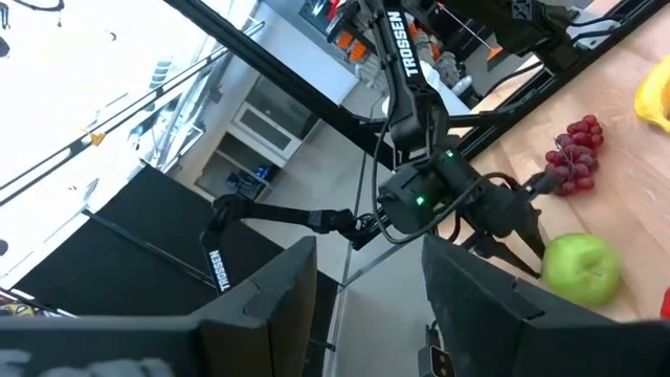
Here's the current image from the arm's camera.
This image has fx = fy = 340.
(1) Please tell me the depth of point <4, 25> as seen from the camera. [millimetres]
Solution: 2112
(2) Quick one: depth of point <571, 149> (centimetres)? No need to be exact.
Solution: 46
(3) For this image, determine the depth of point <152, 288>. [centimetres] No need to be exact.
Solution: 183
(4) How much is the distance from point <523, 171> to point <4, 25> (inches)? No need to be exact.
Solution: 119
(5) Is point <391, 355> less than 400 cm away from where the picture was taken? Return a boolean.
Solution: True
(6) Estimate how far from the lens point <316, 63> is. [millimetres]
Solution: 5137
